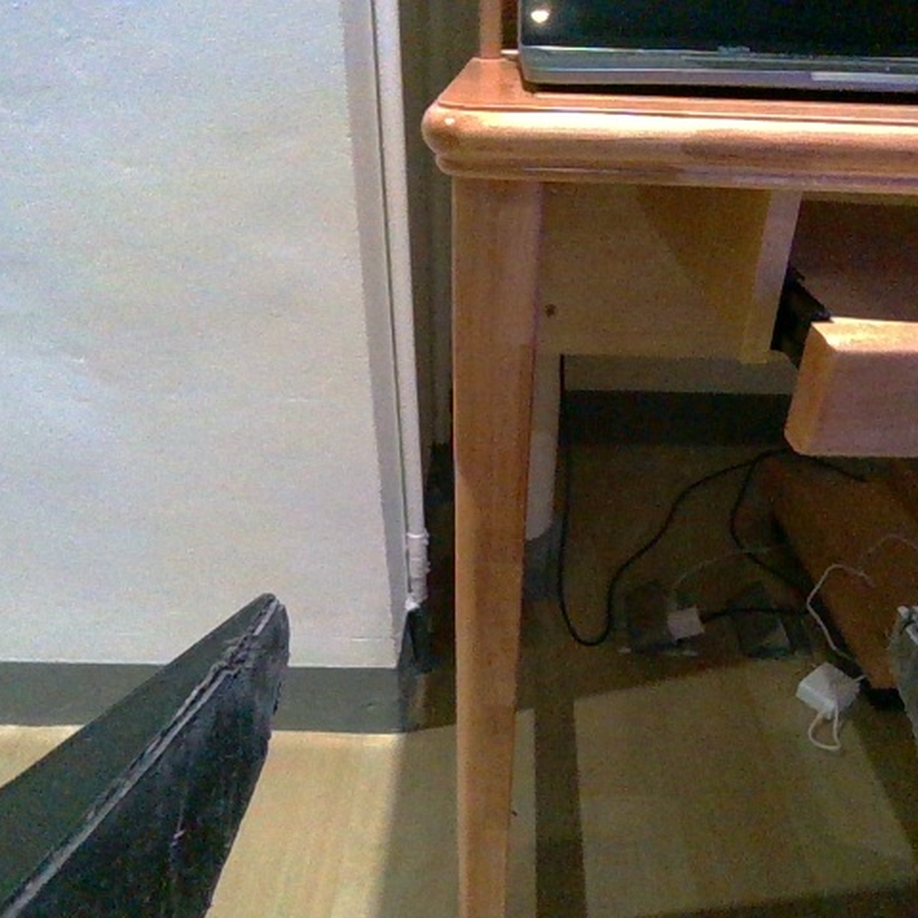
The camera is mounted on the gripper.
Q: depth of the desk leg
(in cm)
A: 32.3
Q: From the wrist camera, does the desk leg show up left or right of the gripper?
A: left
